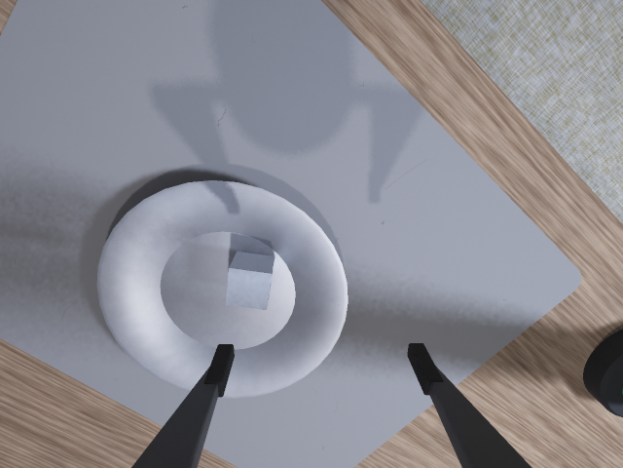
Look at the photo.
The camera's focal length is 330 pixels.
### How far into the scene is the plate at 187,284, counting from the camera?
25.5 centimetres.

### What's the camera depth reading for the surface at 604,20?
80.4 centimetres.

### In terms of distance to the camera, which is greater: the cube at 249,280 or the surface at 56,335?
The surface at 56,335.

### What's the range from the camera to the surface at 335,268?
24.1 centimetres.

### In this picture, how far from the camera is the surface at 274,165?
23.0 centimetres.

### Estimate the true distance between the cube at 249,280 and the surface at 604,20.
109.9 centimetres.

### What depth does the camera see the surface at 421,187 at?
23.8 centimetres.

